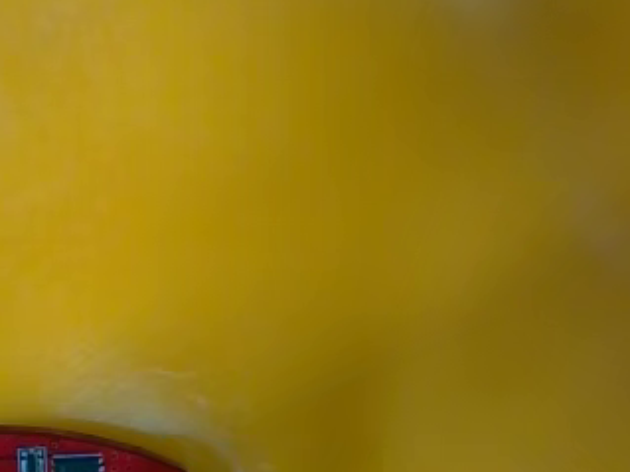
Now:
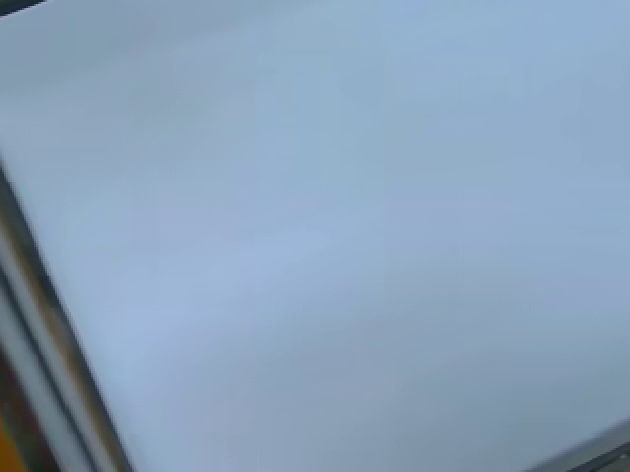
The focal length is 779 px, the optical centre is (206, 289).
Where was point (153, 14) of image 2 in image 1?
out of view
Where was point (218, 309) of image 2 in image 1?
out of view
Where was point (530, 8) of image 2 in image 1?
out of view
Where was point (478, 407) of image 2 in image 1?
out of view
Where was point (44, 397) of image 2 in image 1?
out of view
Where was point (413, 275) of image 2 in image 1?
out of view
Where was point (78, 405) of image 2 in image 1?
out of view
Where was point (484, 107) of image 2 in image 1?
out of view
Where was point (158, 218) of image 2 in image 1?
out of view
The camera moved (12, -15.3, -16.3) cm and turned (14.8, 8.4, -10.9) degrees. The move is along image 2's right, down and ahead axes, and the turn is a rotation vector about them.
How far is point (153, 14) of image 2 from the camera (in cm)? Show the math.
Same point in image 1: out of view, so can't triangulate
Estimated depth ≈ 21.8 cm
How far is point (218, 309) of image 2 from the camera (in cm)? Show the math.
Same point in image 1: out of view, so can't triangulate
Estimated depth ≈ 24.3 cm
